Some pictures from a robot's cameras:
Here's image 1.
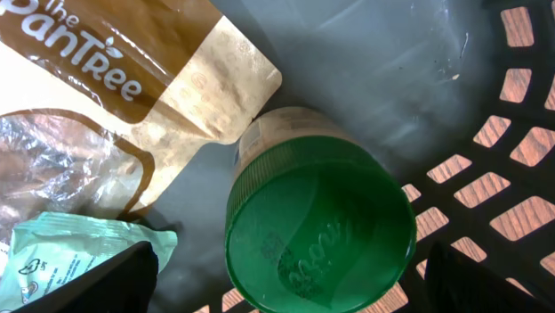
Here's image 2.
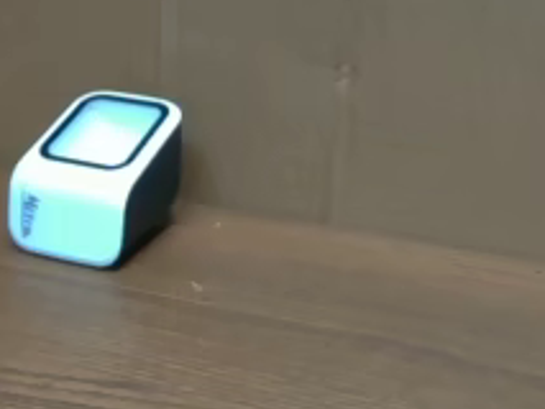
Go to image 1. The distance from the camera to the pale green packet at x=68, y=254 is 15 cm.
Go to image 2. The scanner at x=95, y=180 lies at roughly 56 cm from the camera.
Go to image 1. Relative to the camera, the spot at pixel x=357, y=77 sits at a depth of 16 cm.
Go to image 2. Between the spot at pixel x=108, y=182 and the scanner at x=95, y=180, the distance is 1 cm.
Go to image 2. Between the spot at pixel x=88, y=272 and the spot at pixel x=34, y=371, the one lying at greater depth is the spot at pixel x=88, y=272.
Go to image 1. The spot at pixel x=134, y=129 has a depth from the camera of 14 cm.
